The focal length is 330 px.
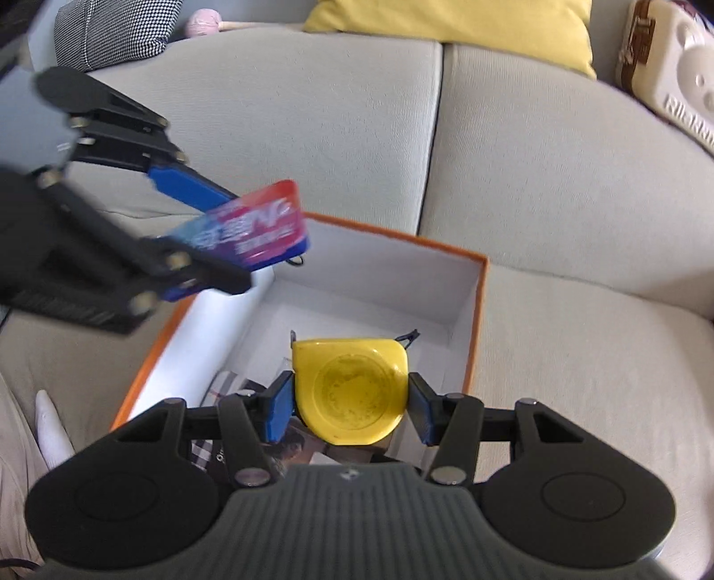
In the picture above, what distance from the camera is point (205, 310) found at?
0.27 meters

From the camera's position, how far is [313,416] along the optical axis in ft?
0.39

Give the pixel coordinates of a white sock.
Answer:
(51,432)

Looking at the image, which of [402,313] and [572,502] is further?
[402,313]

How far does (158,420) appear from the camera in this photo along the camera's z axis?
0.240 ft

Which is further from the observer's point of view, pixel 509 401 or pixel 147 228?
pixel 147 228

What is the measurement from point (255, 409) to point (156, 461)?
0.04 metres

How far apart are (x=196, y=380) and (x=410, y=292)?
0.23 metres

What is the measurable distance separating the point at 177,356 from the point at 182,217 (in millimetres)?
352

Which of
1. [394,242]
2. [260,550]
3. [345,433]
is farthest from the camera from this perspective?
[394,242]

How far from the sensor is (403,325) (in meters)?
0.36

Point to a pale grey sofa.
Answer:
(557, 222)

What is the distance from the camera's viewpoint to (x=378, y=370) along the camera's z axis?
12.2cm

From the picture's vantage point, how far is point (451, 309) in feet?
1.10

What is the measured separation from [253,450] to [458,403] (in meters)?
0.06

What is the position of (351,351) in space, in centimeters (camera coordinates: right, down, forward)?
(-0.4, 1.5, 12.2)

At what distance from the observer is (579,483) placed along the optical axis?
1.92 inches

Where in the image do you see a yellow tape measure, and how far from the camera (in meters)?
(352, 388), 0.122 meters

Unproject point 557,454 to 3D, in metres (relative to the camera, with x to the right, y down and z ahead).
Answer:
(0.043, 0.032, 0.059)

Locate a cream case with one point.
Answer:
(670,75)

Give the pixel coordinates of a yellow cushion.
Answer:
(451, 26)

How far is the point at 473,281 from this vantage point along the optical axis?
0.969 feet
